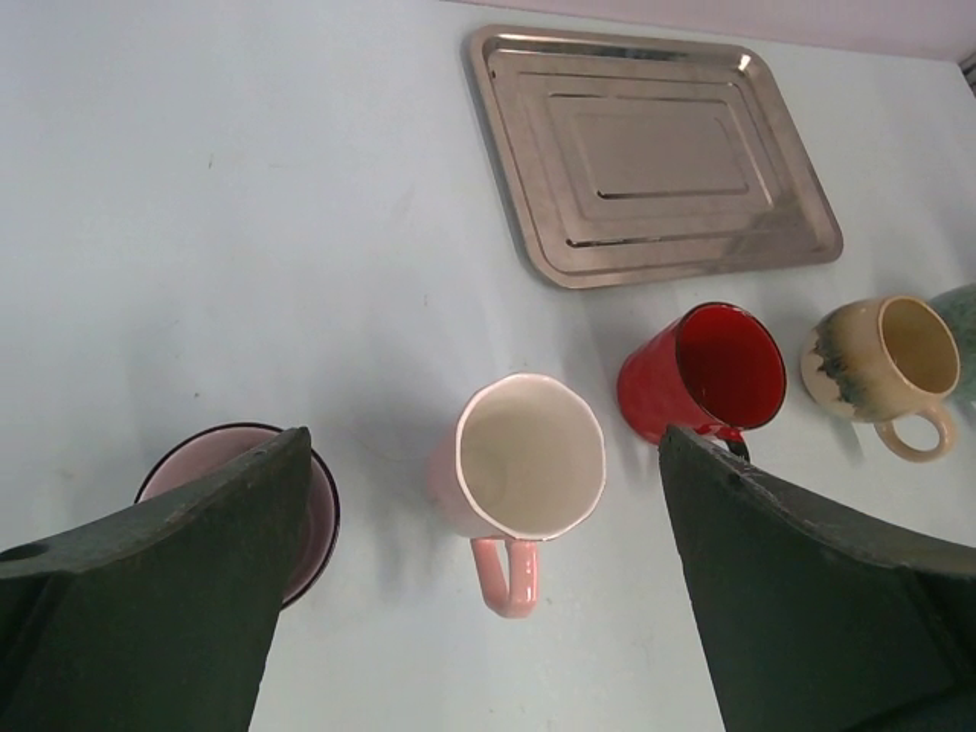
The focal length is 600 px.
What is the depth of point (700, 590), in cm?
12.0
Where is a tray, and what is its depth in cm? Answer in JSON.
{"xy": [656, 163], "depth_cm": 54.9}
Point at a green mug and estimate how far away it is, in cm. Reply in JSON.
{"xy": [953, 305], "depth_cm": 53.6}
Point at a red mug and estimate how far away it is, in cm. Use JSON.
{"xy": [709, 374], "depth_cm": 45.8}
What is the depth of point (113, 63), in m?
0.407
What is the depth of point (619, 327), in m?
0.479
